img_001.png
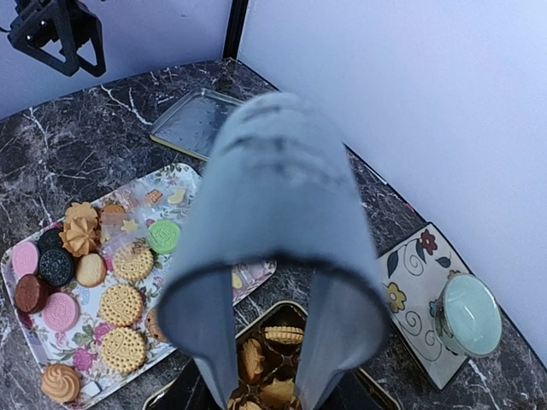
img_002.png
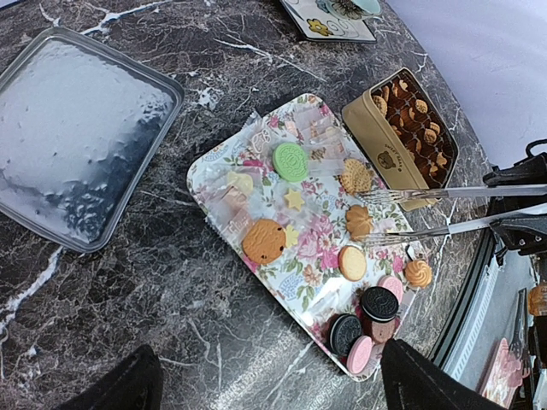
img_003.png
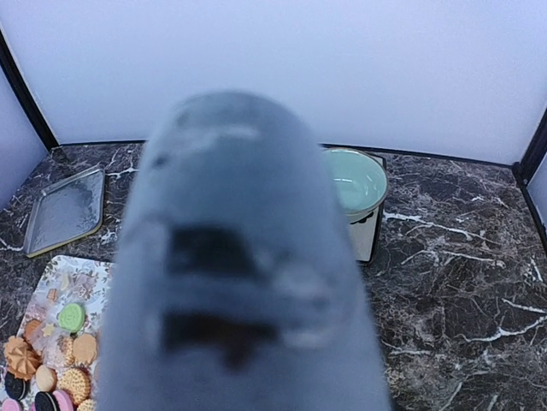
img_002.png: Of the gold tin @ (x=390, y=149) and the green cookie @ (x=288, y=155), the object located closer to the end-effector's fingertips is the green cookie.
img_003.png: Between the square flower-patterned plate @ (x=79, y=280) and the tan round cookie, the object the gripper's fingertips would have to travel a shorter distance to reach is the tan round cookie.
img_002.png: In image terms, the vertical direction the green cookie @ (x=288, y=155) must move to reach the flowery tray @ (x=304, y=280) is down.
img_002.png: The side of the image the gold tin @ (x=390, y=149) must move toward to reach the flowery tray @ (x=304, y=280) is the left.
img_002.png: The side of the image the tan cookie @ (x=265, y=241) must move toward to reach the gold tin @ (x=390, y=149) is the right.
